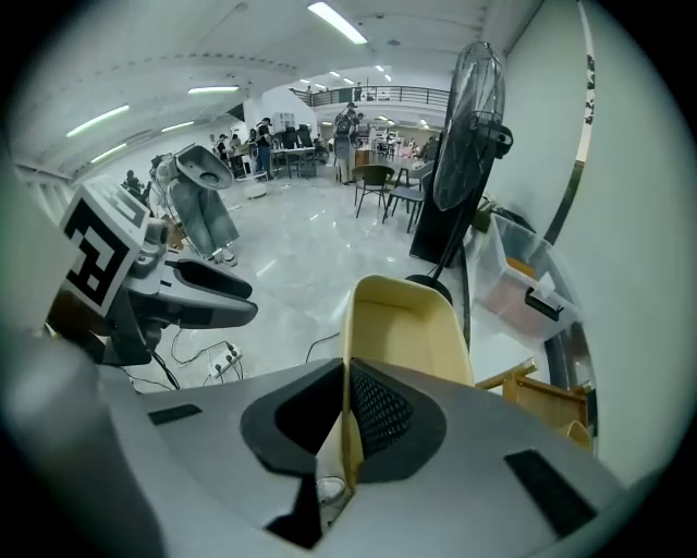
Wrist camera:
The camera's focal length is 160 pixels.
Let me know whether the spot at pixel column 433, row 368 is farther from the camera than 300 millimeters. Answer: No.
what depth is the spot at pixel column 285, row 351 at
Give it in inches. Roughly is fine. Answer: That's 35 inches.
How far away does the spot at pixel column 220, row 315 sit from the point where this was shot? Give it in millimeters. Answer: Approximately 128 millimeters.
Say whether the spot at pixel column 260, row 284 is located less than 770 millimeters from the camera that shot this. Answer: No.
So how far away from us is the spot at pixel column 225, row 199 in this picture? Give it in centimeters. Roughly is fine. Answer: 296 centimeters.
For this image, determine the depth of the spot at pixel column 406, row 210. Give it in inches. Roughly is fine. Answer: It's about 90 inches away.
